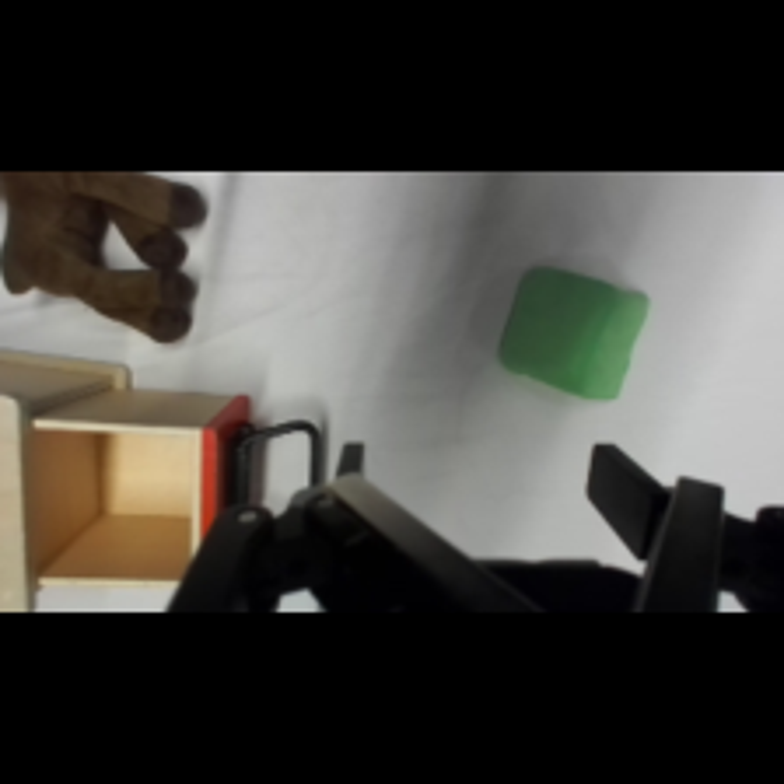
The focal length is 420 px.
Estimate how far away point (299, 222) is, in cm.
31.8
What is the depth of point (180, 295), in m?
0.31
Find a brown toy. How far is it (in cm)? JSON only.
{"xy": [61, 239], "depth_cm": 28.3}
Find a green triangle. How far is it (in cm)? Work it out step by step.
Pixel: (572, 330)
Opposite edges: (509, 311), (632, 352)
Size in pixels = sqrt((632 - 509)^2 + (352 - 311)^2) = 130 px
Actual size ≈ 9.6 cm
Depth = focal length * actual size / size in pixels = 420 * 9.6 / 130 = 31.0 cm
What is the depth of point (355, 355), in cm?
33.8
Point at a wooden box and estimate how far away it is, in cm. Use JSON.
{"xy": [110, 491], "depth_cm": 35.4}
